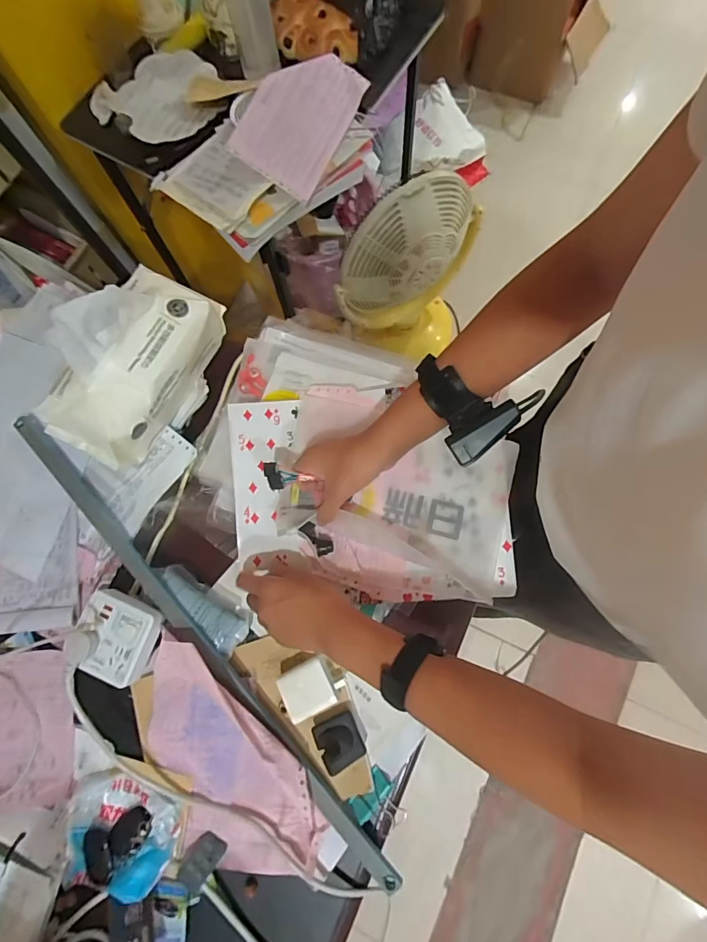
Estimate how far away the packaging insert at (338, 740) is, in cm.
47.9
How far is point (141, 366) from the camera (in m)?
0.46
